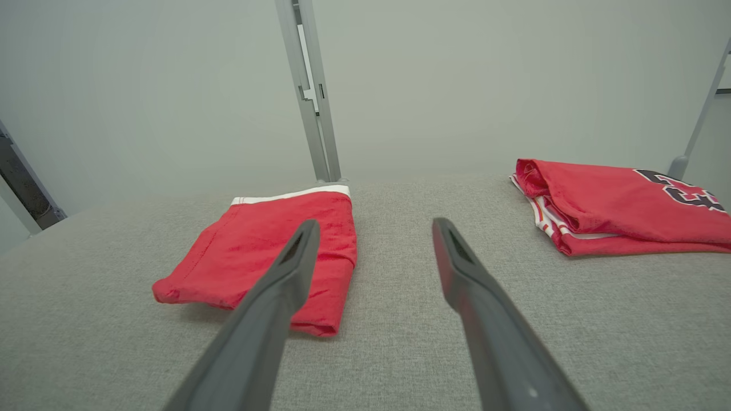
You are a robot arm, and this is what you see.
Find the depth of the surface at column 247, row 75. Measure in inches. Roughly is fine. approximately 28 inches
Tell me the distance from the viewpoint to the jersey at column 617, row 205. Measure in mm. approximately 291 millimetres
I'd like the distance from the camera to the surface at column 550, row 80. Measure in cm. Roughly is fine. approximately 66 centimetres
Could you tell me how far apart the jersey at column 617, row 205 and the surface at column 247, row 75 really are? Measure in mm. approximately 783 millimetres
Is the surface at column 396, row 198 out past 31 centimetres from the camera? yes
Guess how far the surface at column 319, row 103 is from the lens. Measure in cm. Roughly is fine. approximately 73 centimetres
